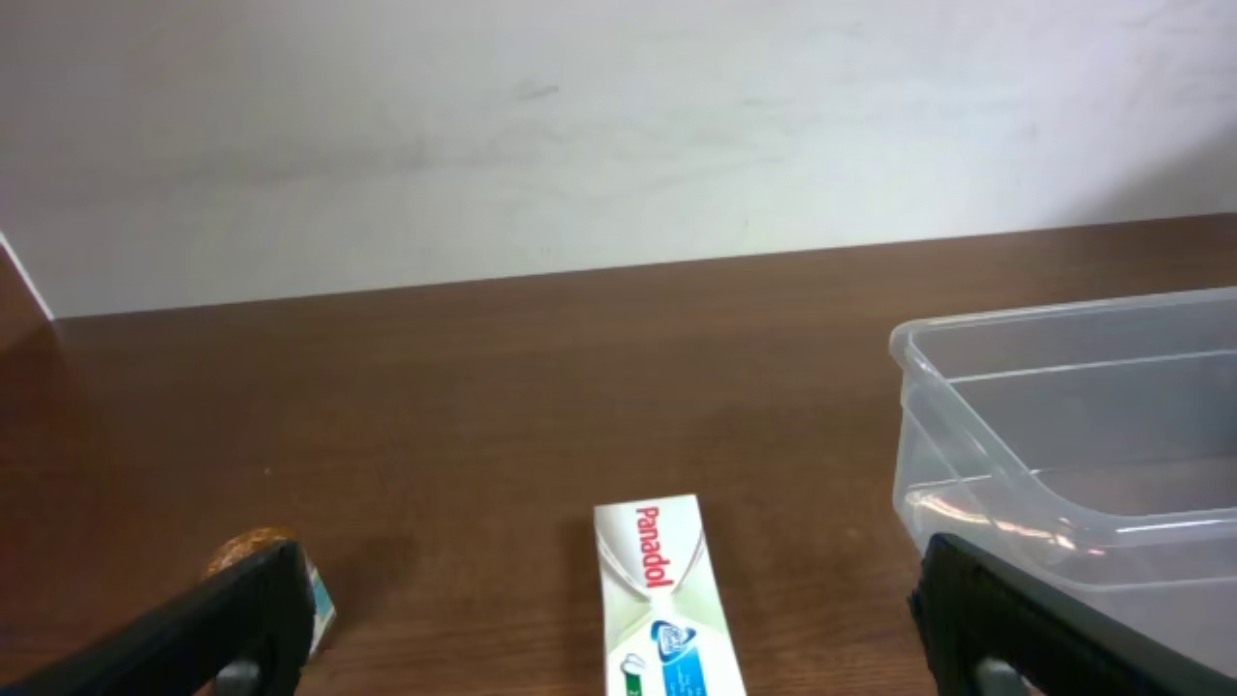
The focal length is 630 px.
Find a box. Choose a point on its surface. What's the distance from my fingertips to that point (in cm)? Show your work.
Where the fingertips would meet: at (614, 572), depth ≈ 9.5 cm
Box: at (667, 635), depth ≈ 23.9 cm
Ahead = object depth - fingertip depth = 23.9 - 9.5 = 14.4 cm
Right of the fingertips ≈ 1.9 cm
Down from the fingertips ≈ 7.5 cm
Total distance = √(ahead² + right² + down²) = √(14.4² + 1.9² + 7.5²) = 16.3 cm
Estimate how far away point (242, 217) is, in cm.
57.1
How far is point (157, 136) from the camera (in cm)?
53.2
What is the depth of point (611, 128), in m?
0.555
